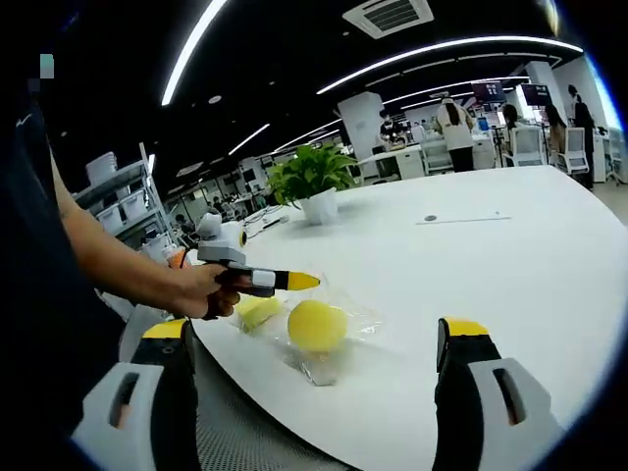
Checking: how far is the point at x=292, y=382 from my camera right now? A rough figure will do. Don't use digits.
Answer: twenty-four centimetres
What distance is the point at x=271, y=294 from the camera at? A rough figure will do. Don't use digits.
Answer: twenty-nine centimetres
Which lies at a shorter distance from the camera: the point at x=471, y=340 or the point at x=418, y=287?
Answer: the point at x=471, y=340
